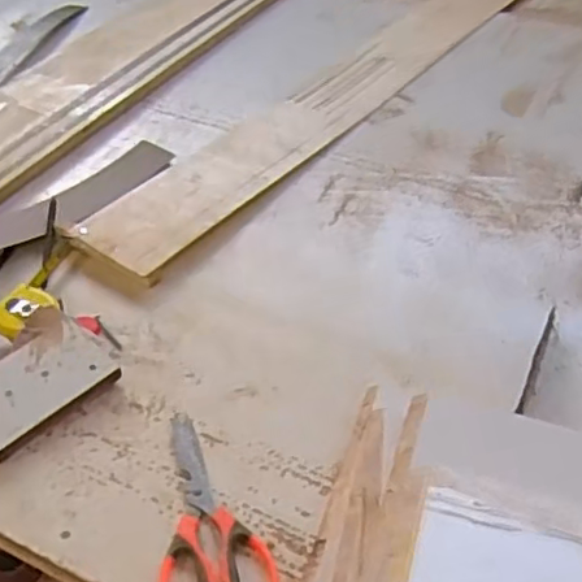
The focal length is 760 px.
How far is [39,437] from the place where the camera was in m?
0.667

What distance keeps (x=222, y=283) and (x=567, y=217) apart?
419 millimetres

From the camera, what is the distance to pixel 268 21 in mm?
1296

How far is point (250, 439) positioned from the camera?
2.212 ft

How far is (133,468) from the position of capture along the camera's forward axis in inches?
25.59

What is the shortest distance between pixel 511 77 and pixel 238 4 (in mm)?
490

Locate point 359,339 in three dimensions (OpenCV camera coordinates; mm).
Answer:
(68, 49, 766)

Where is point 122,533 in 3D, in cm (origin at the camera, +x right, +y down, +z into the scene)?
(-13.4, 19.3, 60.3)

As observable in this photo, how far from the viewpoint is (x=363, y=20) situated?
4.306 ft

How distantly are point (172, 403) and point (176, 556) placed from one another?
0.154m

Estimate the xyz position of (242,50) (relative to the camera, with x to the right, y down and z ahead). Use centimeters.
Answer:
(-7.9, -38.8, 122.8)

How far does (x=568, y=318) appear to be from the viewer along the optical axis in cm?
78.8

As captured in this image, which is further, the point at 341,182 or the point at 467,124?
the point at 467,124

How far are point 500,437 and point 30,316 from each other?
17.39 inches

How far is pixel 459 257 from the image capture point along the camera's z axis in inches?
33.51

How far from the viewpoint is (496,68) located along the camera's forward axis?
1178 millimetres

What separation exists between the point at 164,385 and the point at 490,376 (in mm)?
306

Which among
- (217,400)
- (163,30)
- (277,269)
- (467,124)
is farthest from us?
(163,30)

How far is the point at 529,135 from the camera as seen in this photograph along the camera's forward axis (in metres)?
1.053

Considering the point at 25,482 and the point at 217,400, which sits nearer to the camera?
the point at 25,482

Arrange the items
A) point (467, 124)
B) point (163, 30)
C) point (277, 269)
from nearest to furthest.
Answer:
point (277, 269), point (467, 124), point (163, 30)

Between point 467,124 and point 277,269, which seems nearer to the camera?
point 277,269

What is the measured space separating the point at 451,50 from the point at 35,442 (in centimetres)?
89.2
